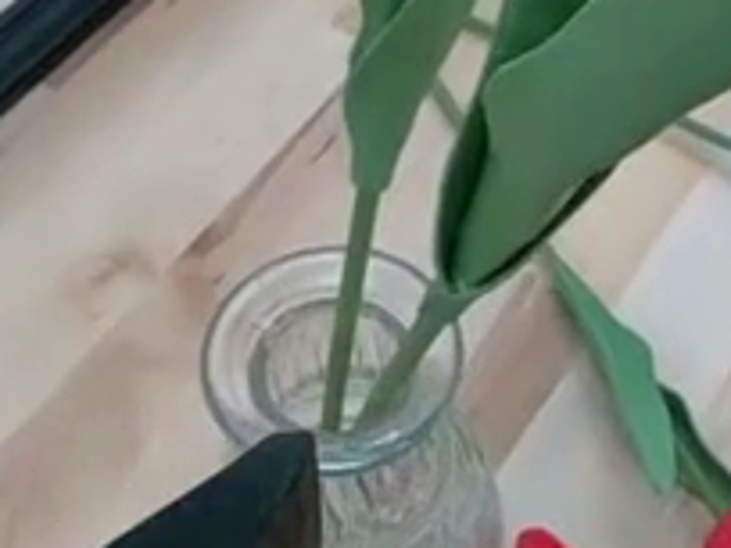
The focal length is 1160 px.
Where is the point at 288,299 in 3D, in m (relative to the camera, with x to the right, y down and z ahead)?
(-0.015, 0.005, 0.235)

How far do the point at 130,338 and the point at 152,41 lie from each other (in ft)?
0.437

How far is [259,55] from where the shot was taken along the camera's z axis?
1.492 feet

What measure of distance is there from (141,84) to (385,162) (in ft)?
0.871

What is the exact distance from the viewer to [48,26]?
44.8cm

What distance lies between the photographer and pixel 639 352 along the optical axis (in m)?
0.357

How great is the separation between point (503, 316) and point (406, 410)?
16.9cm

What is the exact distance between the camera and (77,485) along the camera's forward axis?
1.187 feet

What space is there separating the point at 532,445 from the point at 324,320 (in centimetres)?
14.8

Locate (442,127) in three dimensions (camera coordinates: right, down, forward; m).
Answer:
(0.029, -0.054, 0.430)

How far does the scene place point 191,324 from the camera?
390 mm

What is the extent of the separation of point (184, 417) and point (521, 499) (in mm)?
109

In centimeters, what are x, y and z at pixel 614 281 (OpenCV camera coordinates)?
(8.5, 0.3, 39.2)

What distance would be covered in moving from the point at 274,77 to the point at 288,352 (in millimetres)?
238

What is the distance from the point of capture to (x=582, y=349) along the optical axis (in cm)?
37.7

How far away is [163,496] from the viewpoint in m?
0.358

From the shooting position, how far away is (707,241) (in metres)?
0.398

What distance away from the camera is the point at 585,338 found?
0.374 metres
